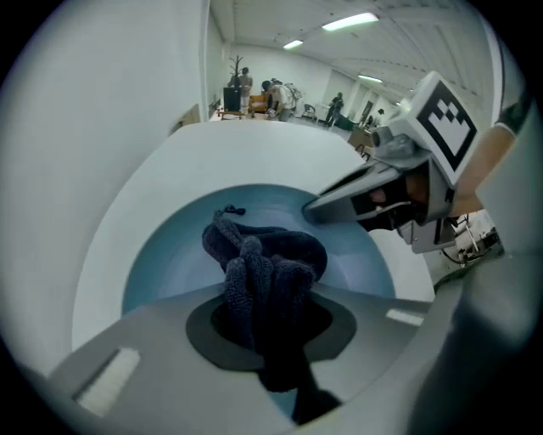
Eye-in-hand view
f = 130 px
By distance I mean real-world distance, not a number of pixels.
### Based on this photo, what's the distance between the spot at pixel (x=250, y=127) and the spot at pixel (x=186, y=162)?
~25.4 cm

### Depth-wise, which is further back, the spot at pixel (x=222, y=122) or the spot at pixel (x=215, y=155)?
The spot at pixel (x=222, y=122)

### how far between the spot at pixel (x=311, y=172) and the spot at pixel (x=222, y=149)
~21.2 cm

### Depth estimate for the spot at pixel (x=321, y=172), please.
~25.8 cm

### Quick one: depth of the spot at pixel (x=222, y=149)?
~27.8 cm

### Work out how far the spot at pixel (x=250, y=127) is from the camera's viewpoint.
~37.6 cm

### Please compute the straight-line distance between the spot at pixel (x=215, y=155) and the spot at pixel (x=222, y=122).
~23.6 cm

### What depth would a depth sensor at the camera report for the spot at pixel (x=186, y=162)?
~24.2 cm

